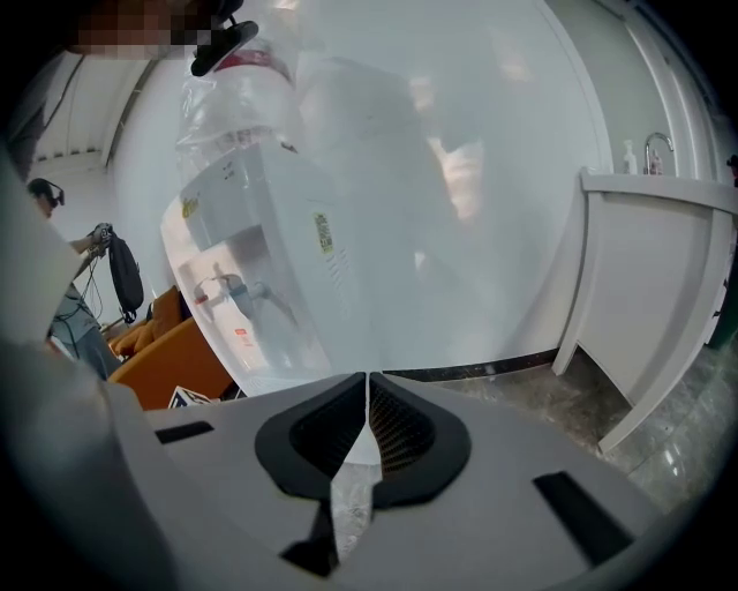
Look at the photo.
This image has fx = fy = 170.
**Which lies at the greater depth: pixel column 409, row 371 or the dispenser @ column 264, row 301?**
Pixel column 409, row 371.

